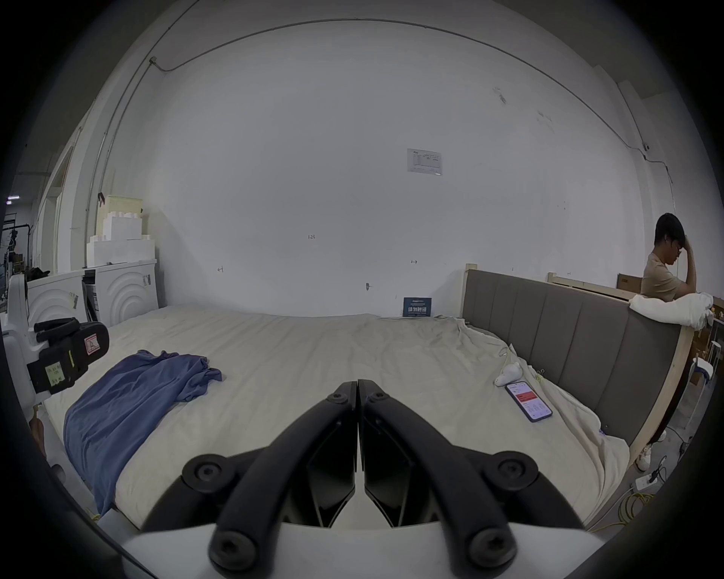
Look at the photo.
Estimate, in the real 3D scene, the distance from pixel (186, 360) to pixel (349, 122).
about 148.0 cm
At what distance from the camera does pixel (258, 282) appear?
about 124.4 cm
Estimate depth: pixel (186, 360).
about 50.0 cm
What's the depth to pixel (208, 449)?
about 27.1 cm
How much distance lies between pixel (208, 449) and pixel (258, 282), point to point?
about 109.6 cm
